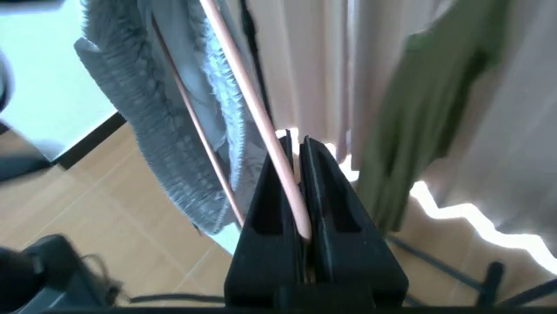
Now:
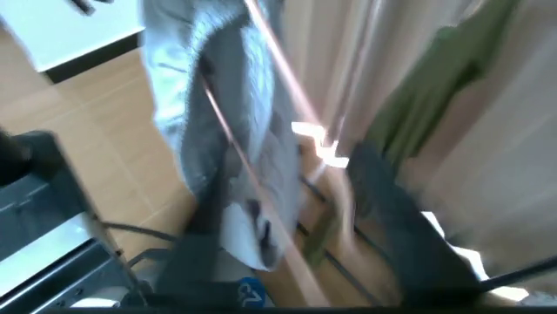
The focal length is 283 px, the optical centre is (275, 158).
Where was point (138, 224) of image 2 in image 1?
[172, 291]
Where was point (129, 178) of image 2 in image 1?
[153, 245]
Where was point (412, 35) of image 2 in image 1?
[395, 37]
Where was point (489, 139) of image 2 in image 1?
[508, 117]
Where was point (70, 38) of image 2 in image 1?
[72, 124]
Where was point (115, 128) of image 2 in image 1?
[130, 198]
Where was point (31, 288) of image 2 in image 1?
out of view
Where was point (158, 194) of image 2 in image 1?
[185, 255]
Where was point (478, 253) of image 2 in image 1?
[538, 236]
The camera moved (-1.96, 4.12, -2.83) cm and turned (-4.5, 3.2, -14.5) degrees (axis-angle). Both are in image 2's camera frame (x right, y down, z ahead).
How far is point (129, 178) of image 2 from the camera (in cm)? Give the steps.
Same point in image 1: (153, 245)
Lens distortion: small
With the camera's turn undone = (153, 245) rotated by (4.5, -3.2, 14.5) degrees = (121, 188)
Parallax in y = 188 - 178 = 10 px
Pixels from centre = 188 - 158 = 30 px
Depth = (focal length × move down - pixels from centre × move ahead) / parallax = (283 × 4.12 - 30 × (-2.83)) / 10 = (1165.96 - (-84.9)) / 10 = 1250.86 / 10 = 125.1 cm
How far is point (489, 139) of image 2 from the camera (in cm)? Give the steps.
Same point in image 1: (508, 117)
Lens distortion: too large to triangulate
Depth ≈ 75.3 cm
